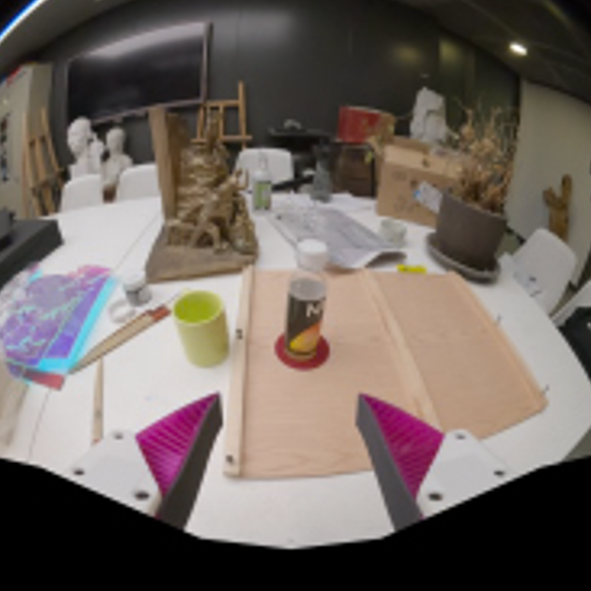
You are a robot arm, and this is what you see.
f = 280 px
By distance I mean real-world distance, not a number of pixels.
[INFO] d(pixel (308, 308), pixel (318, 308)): 1.5 cm
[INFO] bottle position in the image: (305, 321)
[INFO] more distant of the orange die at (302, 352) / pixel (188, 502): not in the image
